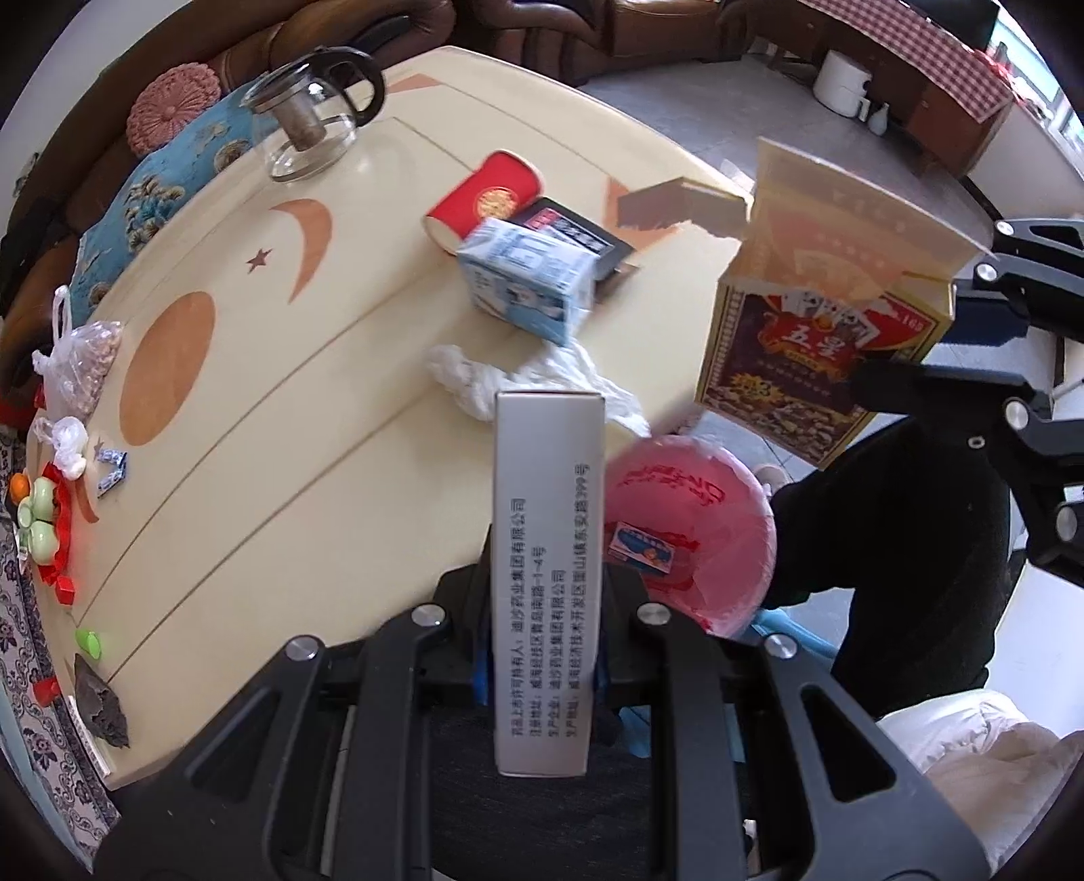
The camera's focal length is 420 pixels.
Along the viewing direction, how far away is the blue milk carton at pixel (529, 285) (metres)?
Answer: approx. 0.244 m
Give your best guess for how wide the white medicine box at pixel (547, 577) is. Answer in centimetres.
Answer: approx. 2.0 cm
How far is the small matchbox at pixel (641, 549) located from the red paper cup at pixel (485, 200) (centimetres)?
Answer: approx. 56.5 cm
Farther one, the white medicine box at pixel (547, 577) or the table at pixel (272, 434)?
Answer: the table
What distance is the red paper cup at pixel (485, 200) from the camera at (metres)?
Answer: approx. 0.284 m
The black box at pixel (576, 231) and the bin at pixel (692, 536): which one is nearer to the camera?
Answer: the black box
